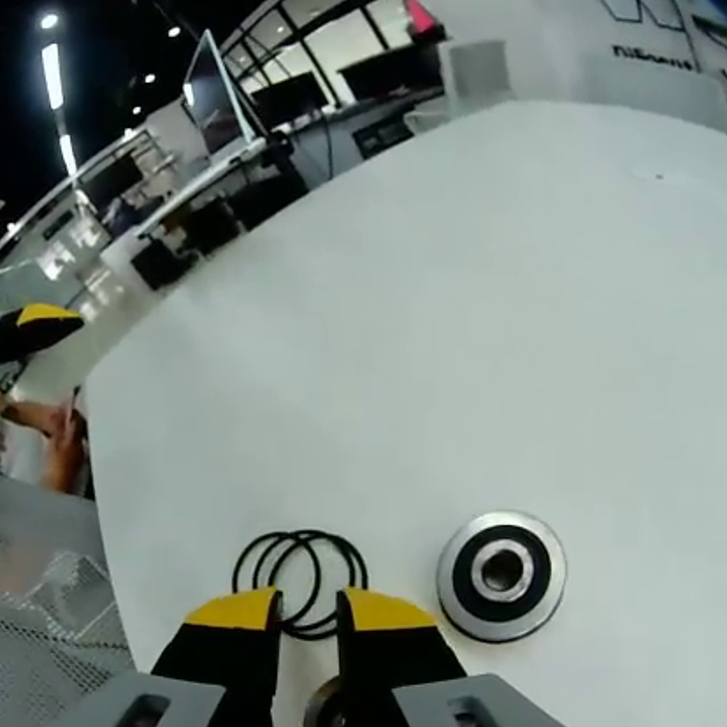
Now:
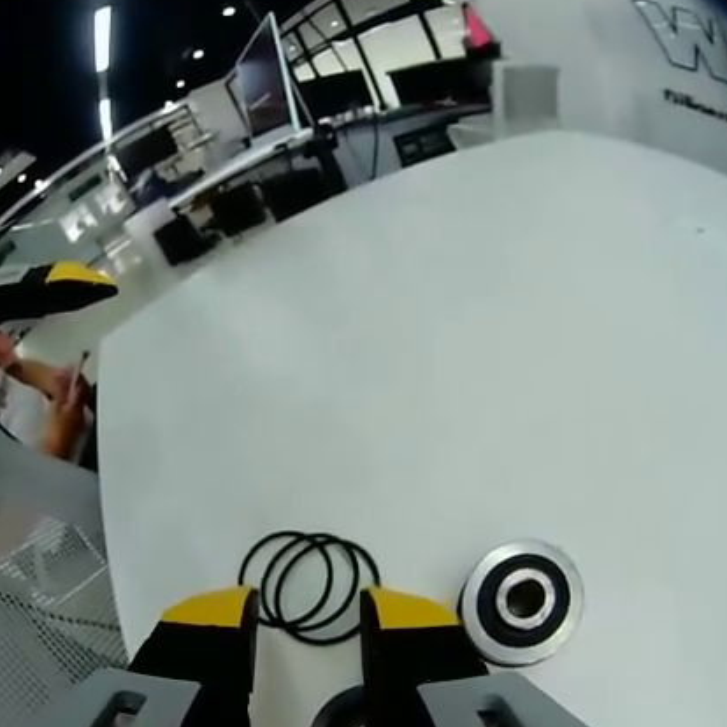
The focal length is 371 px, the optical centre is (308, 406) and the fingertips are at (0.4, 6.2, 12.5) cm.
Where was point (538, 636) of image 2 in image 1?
[520, 608]
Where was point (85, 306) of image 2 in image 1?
[56, 342]
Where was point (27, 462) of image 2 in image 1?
[25, 497]
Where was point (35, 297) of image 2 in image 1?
[11, 341]
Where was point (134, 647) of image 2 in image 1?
[147, 658]
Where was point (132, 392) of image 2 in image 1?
[122, 418]
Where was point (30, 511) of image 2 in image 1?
[42, 549]
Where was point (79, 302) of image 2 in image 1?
[51, 340]
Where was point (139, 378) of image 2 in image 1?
[128, 404]
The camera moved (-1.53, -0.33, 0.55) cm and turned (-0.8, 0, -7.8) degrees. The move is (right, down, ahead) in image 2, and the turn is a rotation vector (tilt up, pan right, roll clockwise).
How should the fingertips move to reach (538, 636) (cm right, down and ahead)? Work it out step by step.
Match in image 1: (520, 608)
Lens distortion: too large to triangulate
Depth by eye ≈ 7.9 cm
Right of the camera ≈ 6.9 cm
Down from the camera ≈ 6.9 cm
Offset = (right, down, depth) − fingertips = (6.9, 6.9, 7.9) − (0.4, 6.2, 12.5) = (6.5, 0.7, -4.6) cm
If I closed now, would that point be between the fingertips? no
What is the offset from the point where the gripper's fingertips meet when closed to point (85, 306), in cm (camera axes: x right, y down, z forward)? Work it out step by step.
Match in image 1: (56, 342)
Lens distortion: too large to triangulate
Depth by eye ≈ 18.9 cm
Right of the camera ≈ -13.5 cm
Down from the camera ≈ -6.0 cm
Offset = (right, down, depth) − fingertips = (-13.5, -6.0, 18.9) − (0.4, 6.2, 12.5) = (-13.9, -12.2, 6.4) cm
If I closed now, would that point be between the fingertips? no
